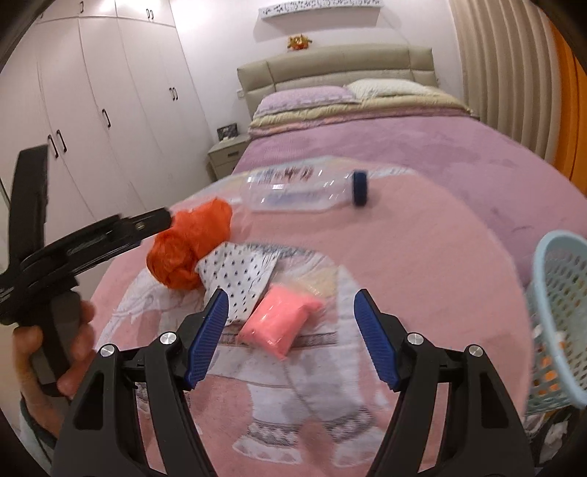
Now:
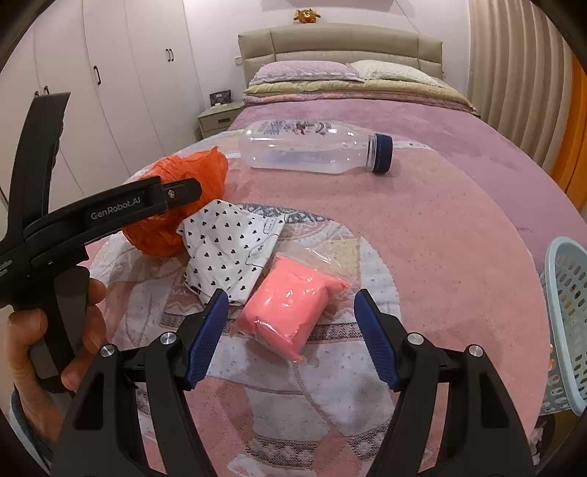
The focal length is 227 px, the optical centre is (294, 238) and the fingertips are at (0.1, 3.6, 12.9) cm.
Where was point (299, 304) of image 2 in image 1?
[283, 319]
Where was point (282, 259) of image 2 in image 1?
[275, 286]
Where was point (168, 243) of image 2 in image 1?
[186, 278]
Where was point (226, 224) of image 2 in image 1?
[233, 262]
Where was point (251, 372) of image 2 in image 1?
[252, 372]
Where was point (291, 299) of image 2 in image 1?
[279, 315]
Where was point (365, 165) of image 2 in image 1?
[346, 200]
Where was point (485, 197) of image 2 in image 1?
[463, 212]
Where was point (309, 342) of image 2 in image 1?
[295, 349]
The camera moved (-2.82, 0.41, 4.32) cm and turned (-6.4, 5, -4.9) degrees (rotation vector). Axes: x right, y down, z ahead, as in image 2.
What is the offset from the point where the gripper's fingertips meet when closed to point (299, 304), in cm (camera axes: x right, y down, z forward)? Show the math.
In image 1: (283, 319)
Lens distortion: small
Corrected for the turn = (283, 319) rotated by (6.4, -5, 4.9) degrees = (258, 290)
Parallax in x = 258 - 299 = -41 px
Pixels from centre = 258 - 294 = -36 px
Depth = (focal length × move right - pixels from centre × move ahead) / parallax = (227 × (-2.82) - (-36) × 4.32) / (-41) = (-640.14 - (-155.52)) / (-41) = -484.62 / (-41) = 11.8 cm
Right of the camera = (x - centre x) × depth / focal length = (299 - 294) × 11.8 / 227 = 0.3 cm
Down from the camera = (y - centre y) × depth / focal length = (304 - 238) × 11.8 / 227 = 3.4 cm
Offset = (right, down, depth) - fingertips = (0.3, 3.4, 11.8) - (0.1, 3.6, 12.9) = (0.2, -0.2, -1.1) cm
If I closed now, would that point be between the fingertips? yes
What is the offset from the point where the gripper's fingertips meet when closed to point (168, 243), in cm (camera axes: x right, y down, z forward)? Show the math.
In image 1: (186, 278)
Lens distortion: too large to triangulate
Depth by eye ≈ 15.4 cm
Right of the camera ≈ -9.6 cm
Down from the camera ≈ 0.4 cm
Offset = (right, down, depth) - fingertips = (-9.6, 0.4, 15.4) - (0.1, 3.6, 12.9) = (-9.7, -3.2, 2.5) cm
If I closed now, would that point be between the fingertips? no
